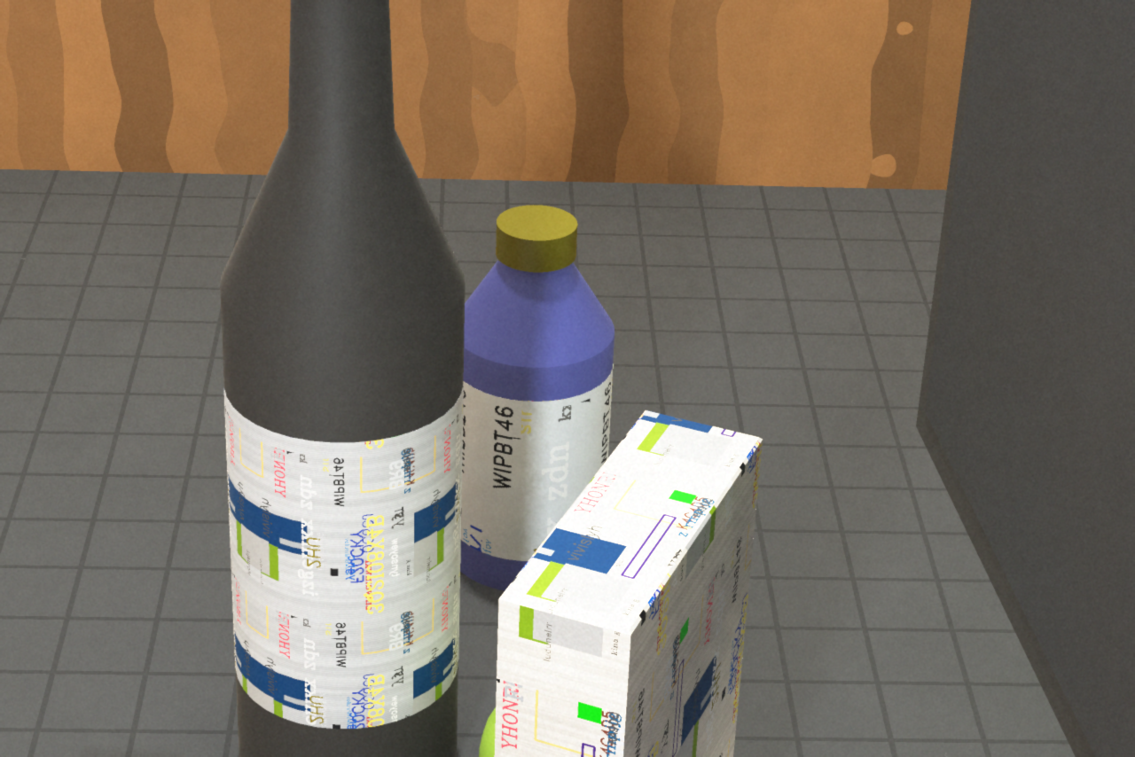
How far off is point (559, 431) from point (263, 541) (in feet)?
0.545

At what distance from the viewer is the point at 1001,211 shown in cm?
68.4

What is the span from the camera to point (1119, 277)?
59.0cm

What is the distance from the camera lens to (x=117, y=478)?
97.1cm

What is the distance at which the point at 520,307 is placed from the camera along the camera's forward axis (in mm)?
861

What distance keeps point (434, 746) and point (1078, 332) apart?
11.21 inches

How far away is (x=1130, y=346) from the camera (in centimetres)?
58.4

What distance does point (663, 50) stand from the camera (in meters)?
1.204

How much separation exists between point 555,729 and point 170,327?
0.539 metres

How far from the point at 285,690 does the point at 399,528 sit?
7.4 centimetres

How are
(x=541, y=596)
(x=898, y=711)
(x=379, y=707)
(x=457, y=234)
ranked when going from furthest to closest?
1. (x=457, y=234)
2. (x=898, y=711)
3. (x=379, y=707)
4. (x=541, y=596)

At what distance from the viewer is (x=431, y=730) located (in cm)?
78.9

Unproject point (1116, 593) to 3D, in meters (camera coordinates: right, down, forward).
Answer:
(0.140, 0.055, 0.598)

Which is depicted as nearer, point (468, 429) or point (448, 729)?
point (448, 729)

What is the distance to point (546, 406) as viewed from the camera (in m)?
0.869

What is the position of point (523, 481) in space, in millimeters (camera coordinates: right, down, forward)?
(-17, 39, 885)

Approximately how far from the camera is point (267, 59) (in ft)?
3.937

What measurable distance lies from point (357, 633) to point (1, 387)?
34.3 centimetres

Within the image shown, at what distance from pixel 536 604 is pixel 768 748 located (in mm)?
281

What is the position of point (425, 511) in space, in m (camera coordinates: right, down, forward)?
(-0.045, 0.042, 0.741)

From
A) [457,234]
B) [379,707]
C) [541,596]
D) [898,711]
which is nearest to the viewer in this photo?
[541,596]

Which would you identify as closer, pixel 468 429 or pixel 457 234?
pixel 468 429
